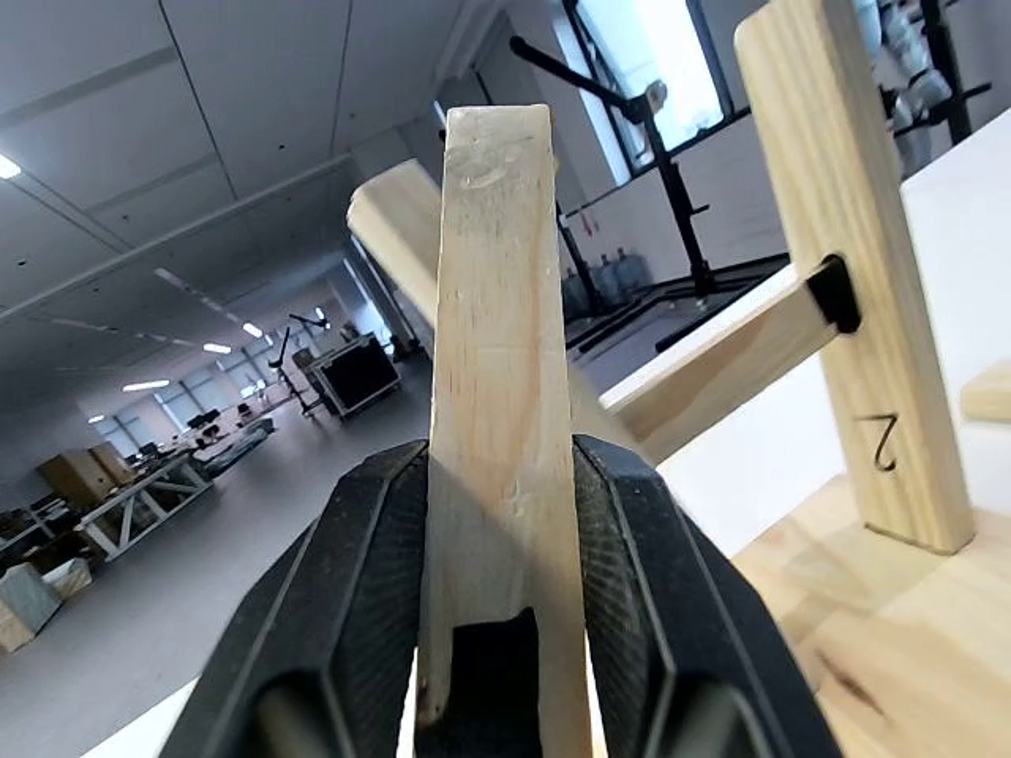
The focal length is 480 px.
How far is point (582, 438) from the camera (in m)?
0.096
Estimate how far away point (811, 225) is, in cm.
19.4
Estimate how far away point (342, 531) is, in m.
0.067
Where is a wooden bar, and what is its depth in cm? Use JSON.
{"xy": [499, 528], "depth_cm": 8.4}
